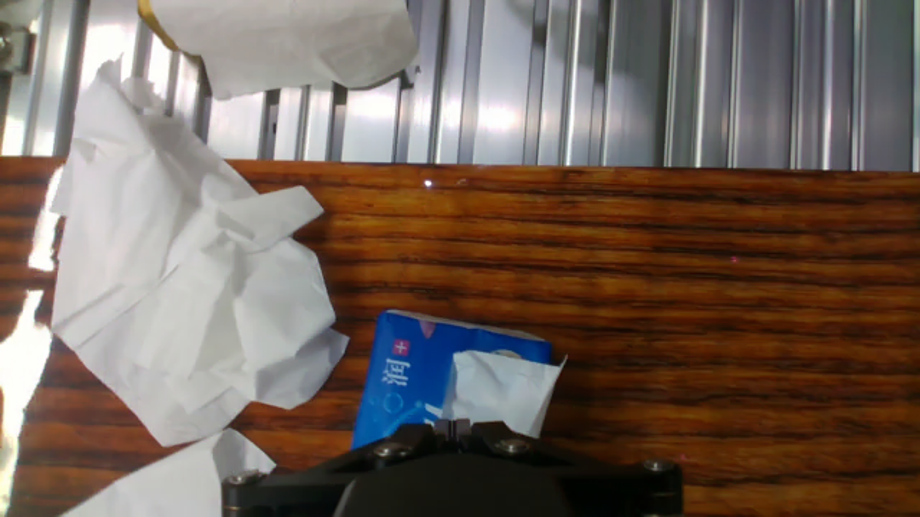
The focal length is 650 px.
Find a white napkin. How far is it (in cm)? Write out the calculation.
Pixel: (193, 318)
Opposite edges: (56, 197), (325, 378)
Size in pixels = sqrt((325 - 56)^2 + (378 - 197)^2) = 324 px
True size ≈ 18.8 cm
Depth = focal length * true size / size in pixels = 650 * 18.8 / 324 = 37.7 cm
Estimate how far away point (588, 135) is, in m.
0.396
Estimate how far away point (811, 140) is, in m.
0.401
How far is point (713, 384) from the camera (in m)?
0.383
